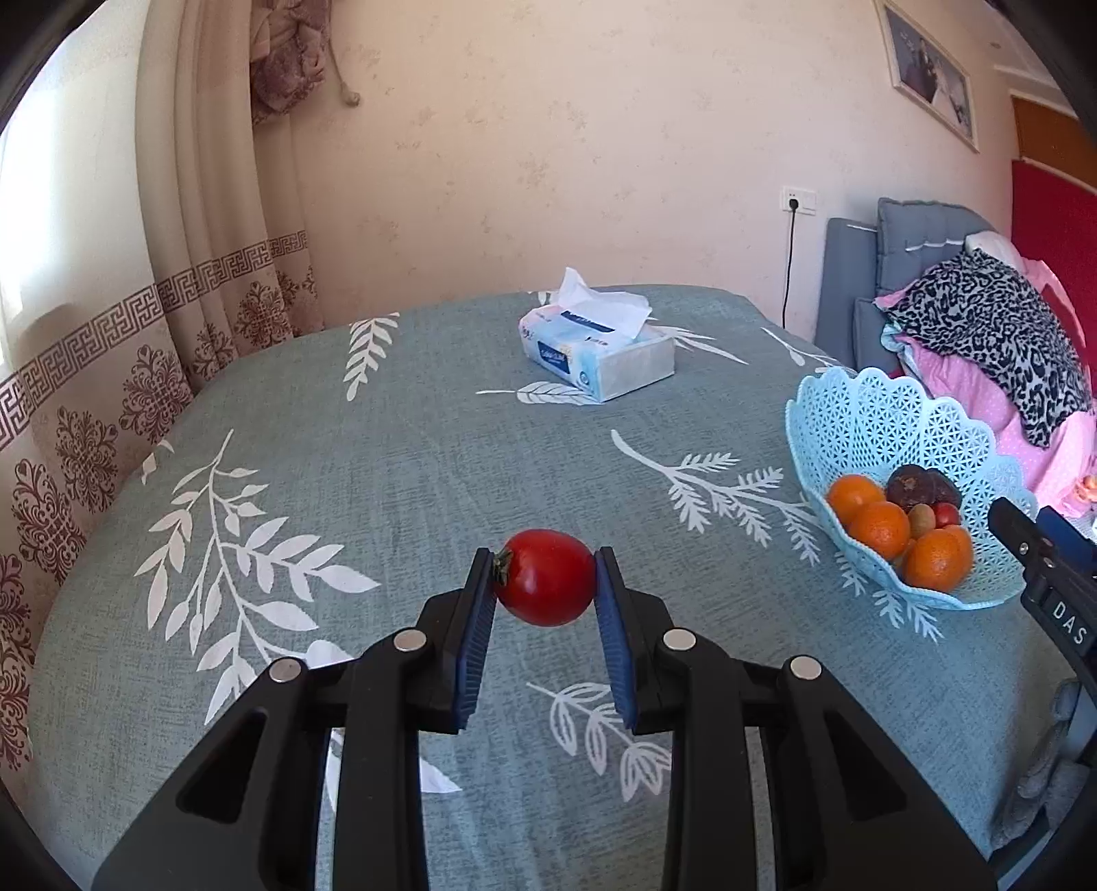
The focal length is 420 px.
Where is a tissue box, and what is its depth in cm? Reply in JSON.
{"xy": [603, 363], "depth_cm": 32.7}
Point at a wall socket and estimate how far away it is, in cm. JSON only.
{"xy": [805, 196], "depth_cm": 105.6}
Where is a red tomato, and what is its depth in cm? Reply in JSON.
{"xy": [542, 570], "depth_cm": 10.6}
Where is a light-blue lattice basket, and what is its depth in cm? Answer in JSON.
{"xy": [870, 425], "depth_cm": 26.0}
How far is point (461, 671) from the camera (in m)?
0.071
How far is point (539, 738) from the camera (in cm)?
14.6
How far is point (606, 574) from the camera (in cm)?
10.3
